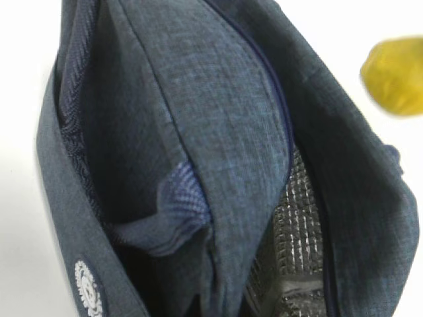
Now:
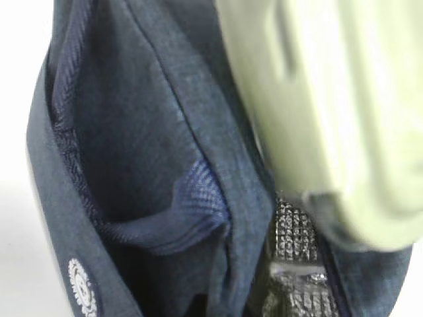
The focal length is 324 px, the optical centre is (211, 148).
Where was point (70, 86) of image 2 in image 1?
[75, 90]
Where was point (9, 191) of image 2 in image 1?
[17, 192]
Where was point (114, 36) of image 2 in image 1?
[115, 42]
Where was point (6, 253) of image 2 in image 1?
[13, 253]
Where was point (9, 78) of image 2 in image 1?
[19, 83]
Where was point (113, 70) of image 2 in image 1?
[114, 75]
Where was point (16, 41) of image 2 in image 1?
[26, 47]
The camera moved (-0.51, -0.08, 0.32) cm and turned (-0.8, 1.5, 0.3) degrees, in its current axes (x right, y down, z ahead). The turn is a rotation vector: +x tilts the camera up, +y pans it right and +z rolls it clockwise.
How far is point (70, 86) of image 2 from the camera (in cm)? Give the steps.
Match in image 1: (75, 90)
Lens distortion: small
With the camera's turn undone = (75, 90) rotated by (0.8, -1.5, -0.3) degrees = (64, 85)
Disparity in x = 64 - 70 = -6 px, too small to triangulate
Estimated depth ≈ 16.2 cm
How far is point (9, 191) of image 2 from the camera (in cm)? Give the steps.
Match in image 1: (17, 192)
Lens distortion: small
With the camera's turn undone = (17, 192) rotated by (0.8, -1.5, -0.3) degrees = (6, 189)
Disparity in x = 6 - 9 = -3 px, too small to triangulate
Estimated depth ≈ 25.4 cm
